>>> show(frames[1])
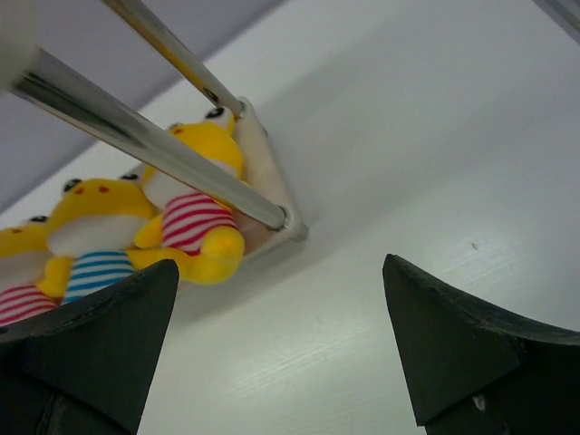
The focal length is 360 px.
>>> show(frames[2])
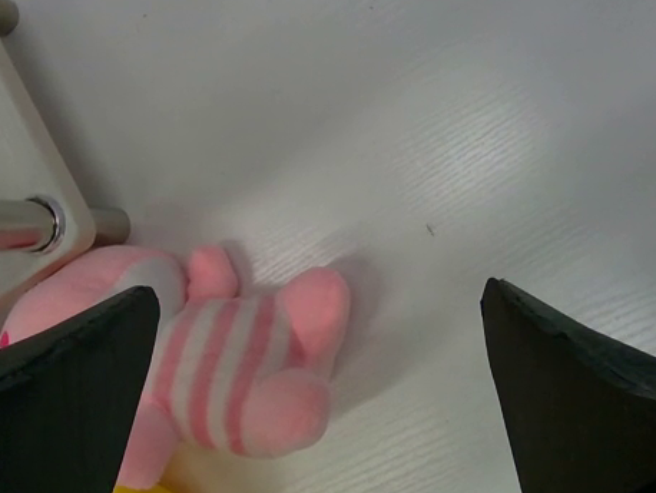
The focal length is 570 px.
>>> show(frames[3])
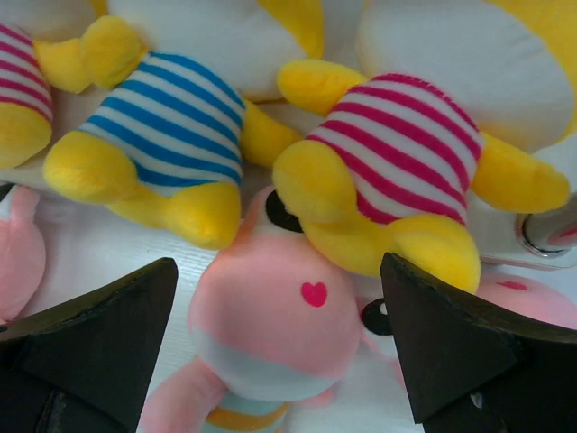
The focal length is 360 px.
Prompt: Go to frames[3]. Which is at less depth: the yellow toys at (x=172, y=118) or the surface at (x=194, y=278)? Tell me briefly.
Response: The yellow toys at (x=172, y=118) is closer to the camera.

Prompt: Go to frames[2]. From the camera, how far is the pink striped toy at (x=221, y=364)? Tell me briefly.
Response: Its depth is about 26.5 centimetres.

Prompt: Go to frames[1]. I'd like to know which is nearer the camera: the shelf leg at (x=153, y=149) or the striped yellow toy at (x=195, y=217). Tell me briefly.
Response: Looks like the shelf leg.

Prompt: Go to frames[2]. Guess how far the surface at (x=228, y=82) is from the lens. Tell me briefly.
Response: Depth: 33.3 centimetres.

